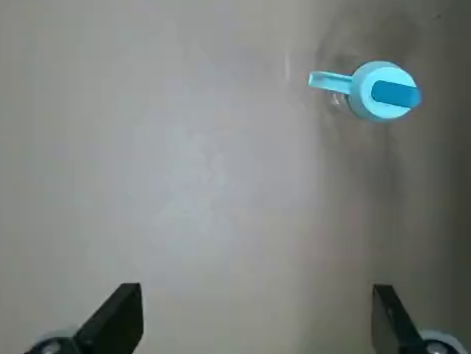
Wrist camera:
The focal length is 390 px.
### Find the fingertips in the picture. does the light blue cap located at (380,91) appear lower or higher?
higher

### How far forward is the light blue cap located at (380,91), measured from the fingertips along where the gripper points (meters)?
0.262

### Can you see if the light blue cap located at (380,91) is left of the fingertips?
no

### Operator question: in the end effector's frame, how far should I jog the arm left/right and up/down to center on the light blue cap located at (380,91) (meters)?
0.106 to the right, 0.093 up

